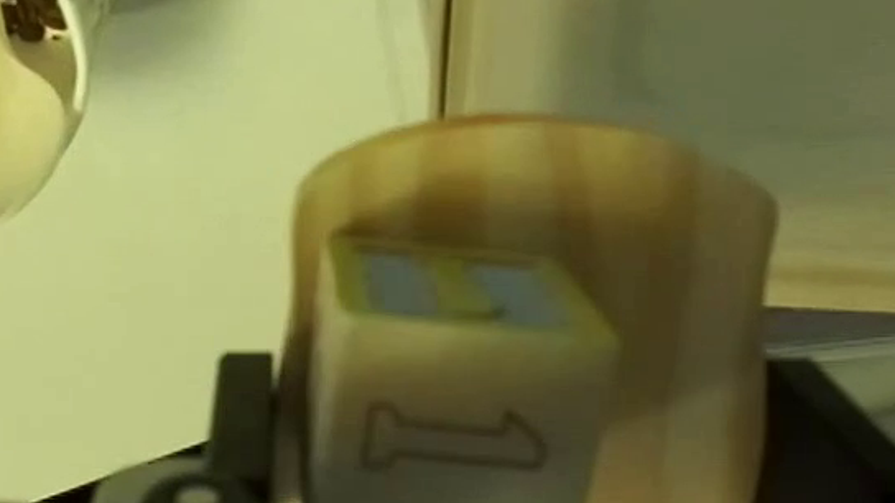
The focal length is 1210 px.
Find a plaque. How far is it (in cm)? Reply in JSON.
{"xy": [681, 410], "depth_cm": 15.9}
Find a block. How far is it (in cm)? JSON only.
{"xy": [453, 444], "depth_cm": 13.9}
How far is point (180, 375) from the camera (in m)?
0.485
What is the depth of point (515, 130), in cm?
15.7
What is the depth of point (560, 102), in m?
0.264
